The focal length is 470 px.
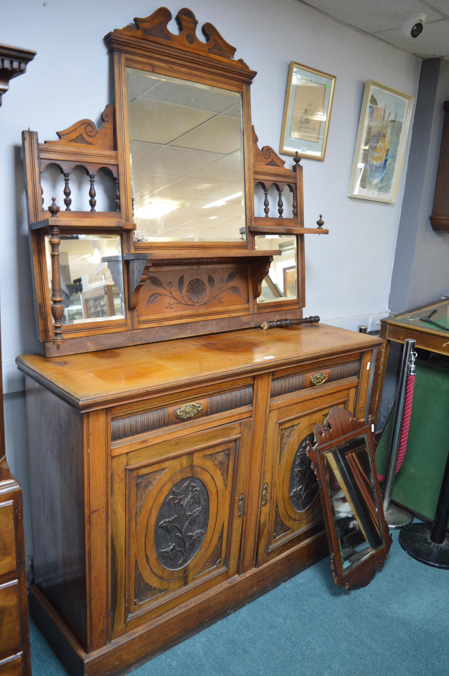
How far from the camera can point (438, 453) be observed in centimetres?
262

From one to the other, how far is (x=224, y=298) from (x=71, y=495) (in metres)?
1.10

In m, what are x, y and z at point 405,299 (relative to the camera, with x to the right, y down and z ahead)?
(1.26, -0.27, 3.26)

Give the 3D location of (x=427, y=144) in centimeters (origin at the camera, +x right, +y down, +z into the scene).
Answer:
(132, -126, 306)

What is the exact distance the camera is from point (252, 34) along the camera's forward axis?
2182 millimetres

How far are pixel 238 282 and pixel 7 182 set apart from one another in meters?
1.06

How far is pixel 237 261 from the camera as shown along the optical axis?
2.22m

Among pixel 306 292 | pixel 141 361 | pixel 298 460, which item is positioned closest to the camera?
pixel 141 361

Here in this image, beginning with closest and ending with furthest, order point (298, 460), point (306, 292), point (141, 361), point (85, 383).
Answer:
point (85, 383), point (141, 361), point (298, 460), point (306, 292)

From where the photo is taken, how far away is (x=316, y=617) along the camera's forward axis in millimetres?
1967

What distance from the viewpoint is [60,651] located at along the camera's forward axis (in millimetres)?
1685

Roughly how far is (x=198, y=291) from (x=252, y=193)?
54 cm

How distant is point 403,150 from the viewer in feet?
10.0

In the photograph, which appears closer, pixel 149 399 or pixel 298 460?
pixel 149 399

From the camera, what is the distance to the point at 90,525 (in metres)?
1.44

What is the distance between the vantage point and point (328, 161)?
8.79 ft

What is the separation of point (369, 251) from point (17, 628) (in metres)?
2.74

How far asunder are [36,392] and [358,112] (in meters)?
2.37

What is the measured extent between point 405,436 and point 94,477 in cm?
182

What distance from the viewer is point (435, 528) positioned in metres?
2.45

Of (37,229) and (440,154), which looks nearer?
(37,229)

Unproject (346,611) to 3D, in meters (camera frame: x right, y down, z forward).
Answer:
(0.52, 1.17, 2.01)

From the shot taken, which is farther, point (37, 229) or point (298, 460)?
point (298, 460)
